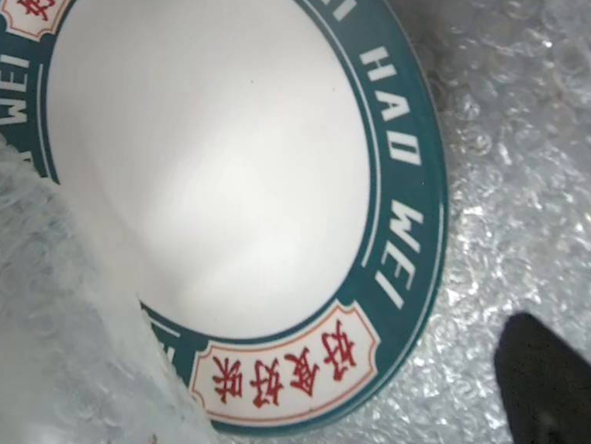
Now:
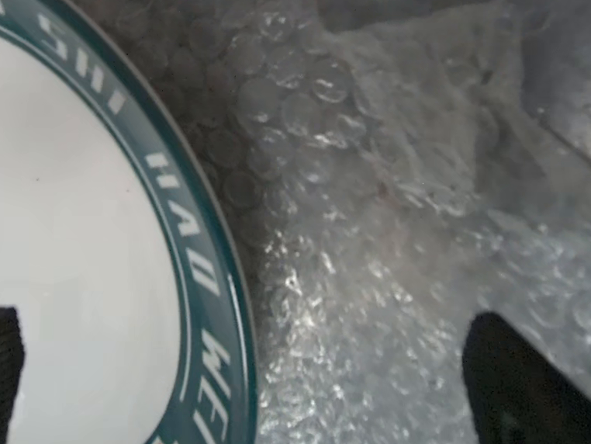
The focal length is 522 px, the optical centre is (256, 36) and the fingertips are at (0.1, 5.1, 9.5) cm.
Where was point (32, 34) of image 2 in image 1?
out of view
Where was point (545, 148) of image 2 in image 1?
out of view
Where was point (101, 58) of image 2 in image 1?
out of view
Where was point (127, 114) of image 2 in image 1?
[350, 20]
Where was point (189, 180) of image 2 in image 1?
[406, 69]
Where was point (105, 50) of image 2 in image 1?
out of view
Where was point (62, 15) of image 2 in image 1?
out of view
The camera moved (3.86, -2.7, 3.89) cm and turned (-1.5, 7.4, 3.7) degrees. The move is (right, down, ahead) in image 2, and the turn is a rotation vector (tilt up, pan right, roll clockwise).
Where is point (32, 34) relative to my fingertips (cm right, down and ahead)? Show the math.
Match in image 1: out of view, so can't triangulate
Depth ≈ 13.1 cm
Right of the camera = (x - centre x) · depth / focal length = (32 - 256) · 13.1 / 522 = -5.6 cm
Down from the camera = (y - centre y) · depth / focal length = (34 - 36) · 13.1 / 522 = -0.1 cm
Offset = (right, down, depth) - fingertips = (-5.6, -0.1, 13.1) - (0.1, 5.1, 9.5) = (-5.7, -5.2, 3.6) cm
Between the fingers? no
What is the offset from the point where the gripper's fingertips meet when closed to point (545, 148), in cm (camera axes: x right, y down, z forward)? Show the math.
Match in image 1: out of view, so can't triangulate
Depth ≈ 11.0 cm
Right of the camera ≈ 6.1 cm
Down from the camera ≈ 2.2 cm
Offset = (right, down, depth) - fingertips = (6.1, 2.2, 11.0) - (0.1, 5.1, 9.5) = (6.0, -2.9, 1.5) cm
Between the fingers? no
